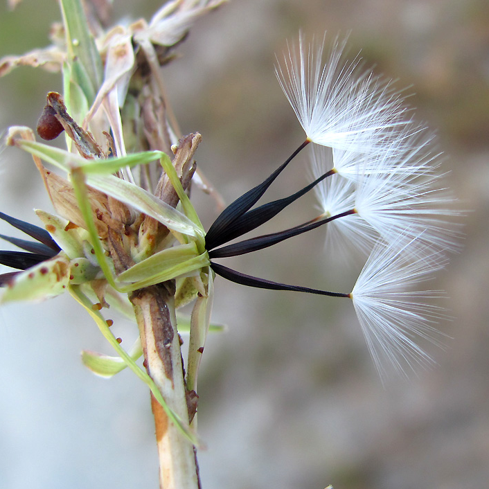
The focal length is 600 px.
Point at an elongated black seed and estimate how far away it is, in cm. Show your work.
Location: (271, 239)
Edge pixels: (210, 257), (354, 212)
Span in pixels = sqrt((354 - 210)**2 + (257 - 212)**2) = 151 px
True span ~ 1.1 cm
Distance = focal length * true span / span in pixels = 600 * 1.1 / 151 = 4.4 cm
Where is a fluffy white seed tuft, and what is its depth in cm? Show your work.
Location: (398, 307)
Edge pixels: (395, 243), (401, 373)
Span in pixels = sqrt((401 - 395)**2 + (373 - 243)**2) = 130 px
True span ~ 1.0 cm
Distance = focal length * true span / span in pixels = 600 * 1.0 / 130 = 4.6 cm
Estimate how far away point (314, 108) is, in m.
0.050
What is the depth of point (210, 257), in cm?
4.4
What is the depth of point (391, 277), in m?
0.049
